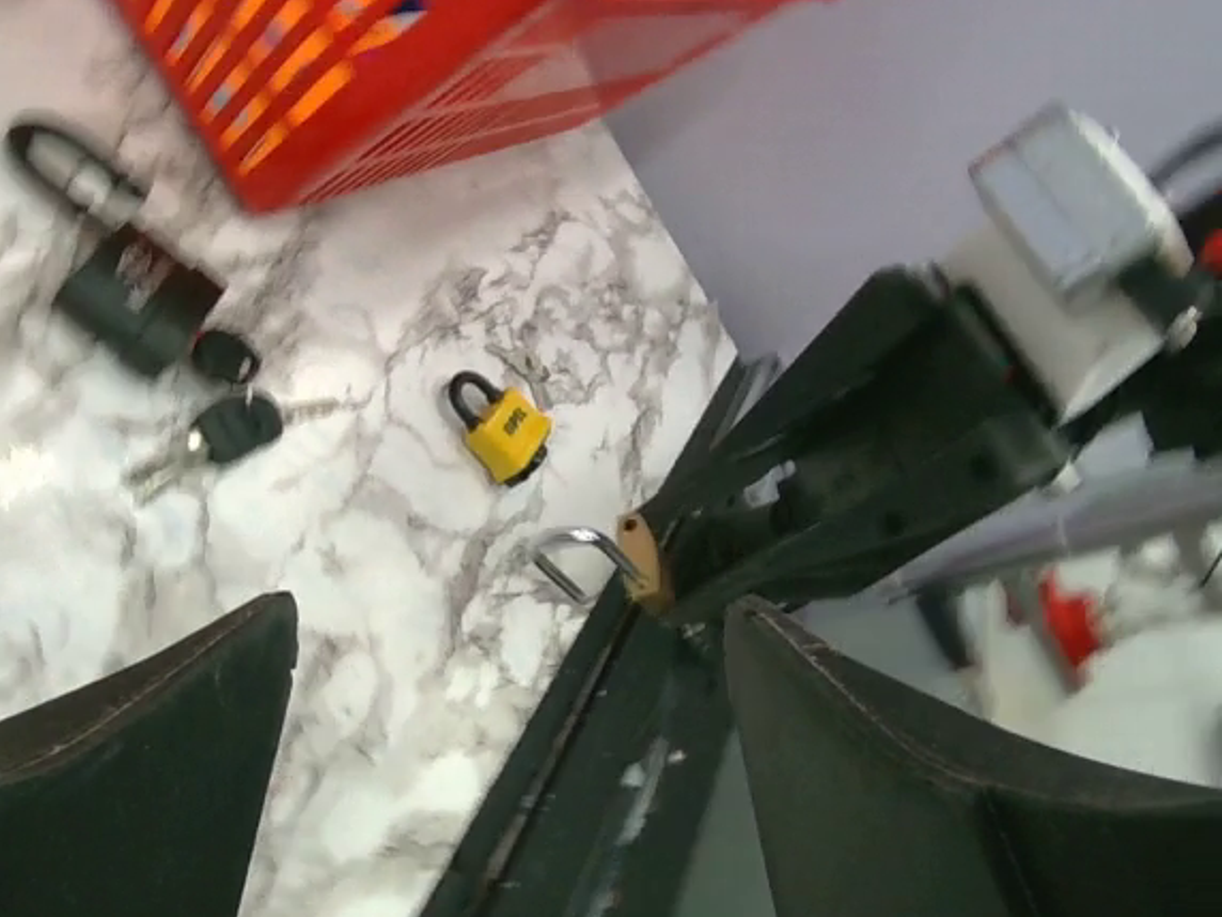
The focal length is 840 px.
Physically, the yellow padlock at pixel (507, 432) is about 70mm in length.
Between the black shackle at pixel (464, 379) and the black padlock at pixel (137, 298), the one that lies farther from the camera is the black shackle.
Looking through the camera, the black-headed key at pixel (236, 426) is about 361mm away.
